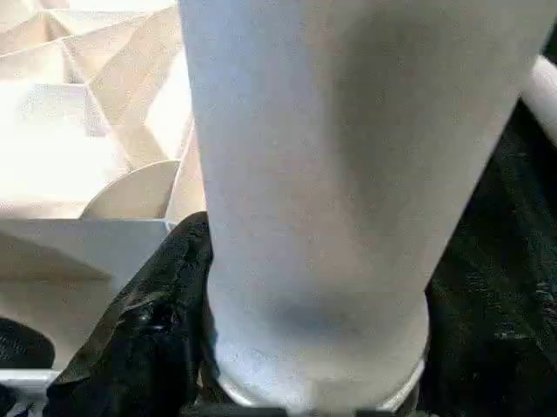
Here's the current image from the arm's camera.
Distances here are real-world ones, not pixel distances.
* **direct distance point (379, 347)–point (95, 358):** 0.059 m
* **lens-to-point (365, 96) distance:** 0.042 m
* **true distance point (348, 75) to point (365, 96):** 0.003 m
* **farthest of point (359, 54) and point (379, 347):** point (379, 347)
